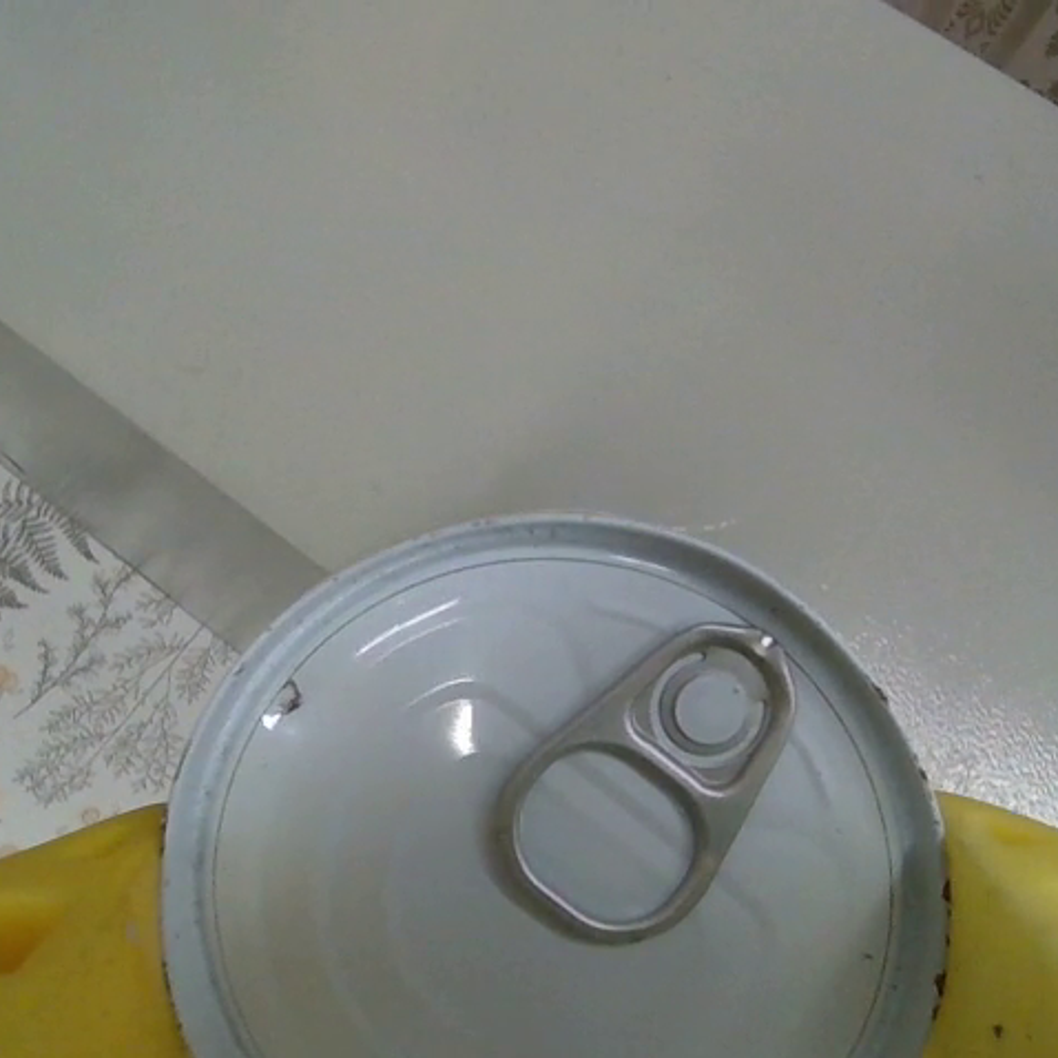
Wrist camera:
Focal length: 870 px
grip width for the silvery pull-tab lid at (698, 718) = 0.018 meters
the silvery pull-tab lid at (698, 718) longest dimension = 0.032 meters
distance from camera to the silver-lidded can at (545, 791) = 0.079 meters
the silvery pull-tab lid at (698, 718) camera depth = 0.080 meters
